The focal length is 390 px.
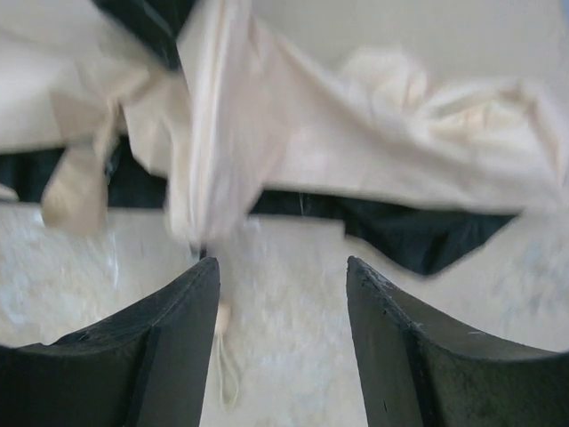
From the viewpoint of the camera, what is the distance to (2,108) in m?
0.24

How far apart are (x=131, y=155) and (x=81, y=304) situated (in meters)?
0.13

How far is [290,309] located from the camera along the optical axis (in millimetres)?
356

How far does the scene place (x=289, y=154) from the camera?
29.6cm

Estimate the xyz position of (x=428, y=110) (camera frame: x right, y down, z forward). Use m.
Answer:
(0.147, -0.104, 0.391)

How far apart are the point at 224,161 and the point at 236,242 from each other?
13.8cm

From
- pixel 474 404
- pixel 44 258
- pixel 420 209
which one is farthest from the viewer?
pixel 420 209

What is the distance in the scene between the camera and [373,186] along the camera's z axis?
0.33 metres

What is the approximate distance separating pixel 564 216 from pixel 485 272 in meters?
0.12

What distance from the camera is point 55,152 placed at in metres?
0.31

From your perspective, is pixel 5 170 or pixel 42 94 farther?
pixel 5 170

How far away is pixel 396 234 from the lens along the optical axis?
355 millimetres

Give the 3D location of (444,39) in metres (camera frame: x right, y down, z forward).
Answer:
(0.166, -0.180, 0.399)

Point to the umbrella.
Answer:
[436,150]

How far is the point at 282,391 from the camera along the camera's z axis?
0.35 metres

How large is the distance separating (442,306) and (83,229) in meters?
0.34

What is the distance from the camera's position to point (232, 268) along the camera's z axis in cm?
34.7
